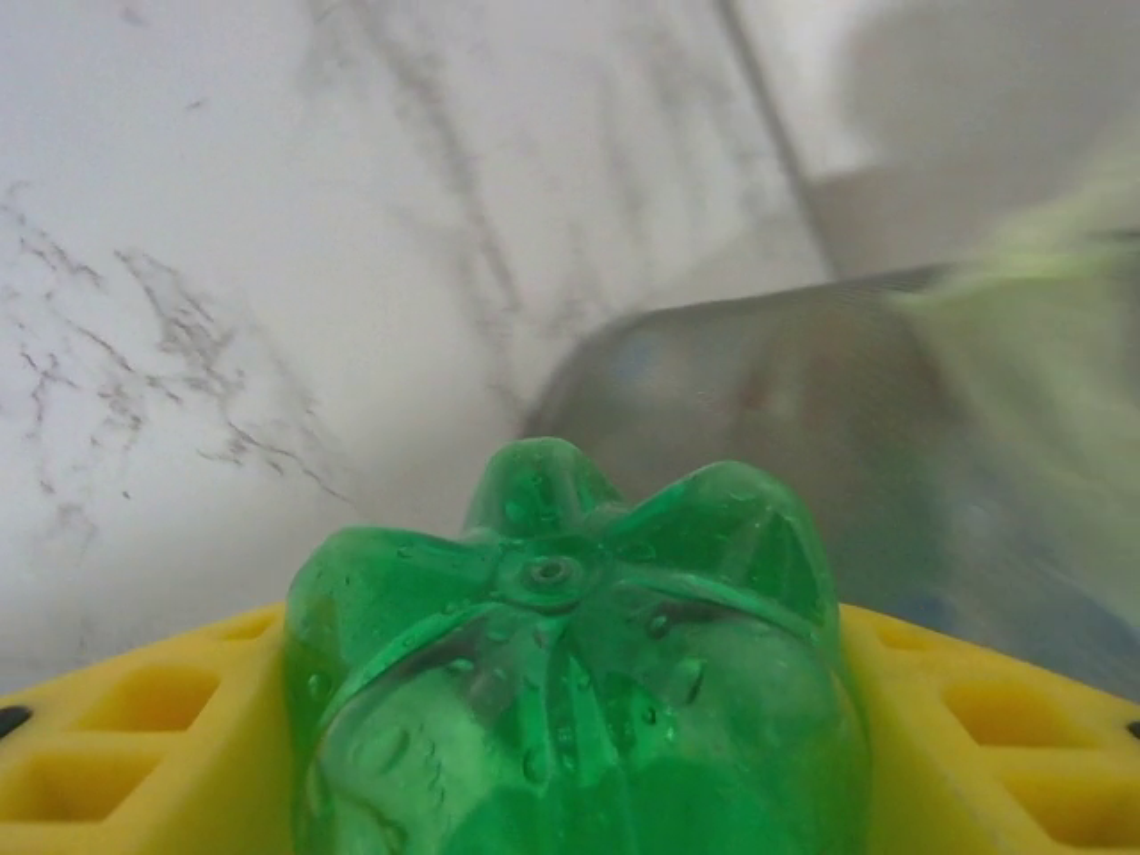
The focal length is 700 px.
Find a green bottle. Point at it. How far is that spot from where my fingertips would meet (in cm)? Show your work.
Where the fingertips would meet: at (574, 642), depth ~ 9.5 cm
Green bottle: at (592, 675), depth ~ 6.7 cm
Forward = object depth - fingertip depth = 6.7 - 9.5 = -2.8 cm
Right of the fingertips ~ 0.1 cm
Down from the fingertips ~ -0.6 cm
Straight-line distance = sqrt(forward**2 + right**2 + down**2) = sqrt((-2.8)**2 + 0.1**2 + (-0.6)**2) = 2.9 cm
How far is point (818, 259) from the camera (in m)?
0.50
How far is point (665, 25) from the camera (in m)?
0.36
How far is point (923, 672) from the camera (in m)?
0.07
